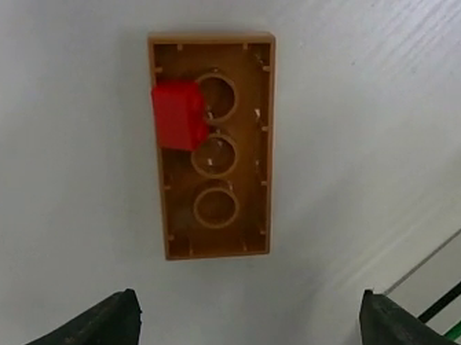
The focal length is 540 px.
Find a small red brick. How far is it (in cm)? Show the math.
Position in the image: (176, 116)
Endpoints: (176, 80), (185, 150)
Size in the image = sqrt((185 - 176)^2 + (150 - 80)^2) = 71 px
Real size ≈ 1.7 cm
Distance from the camera = focal length * real size / size in the image = 540 * 1.7 / 71 = 12.9 cm
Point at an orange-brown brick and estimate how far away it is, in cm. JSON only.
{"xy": [216, 168], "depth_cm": 15.3}
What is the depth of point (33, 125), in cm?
14.7
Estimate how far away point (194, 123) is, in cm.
13.8
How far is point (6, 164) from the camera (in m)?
0.151
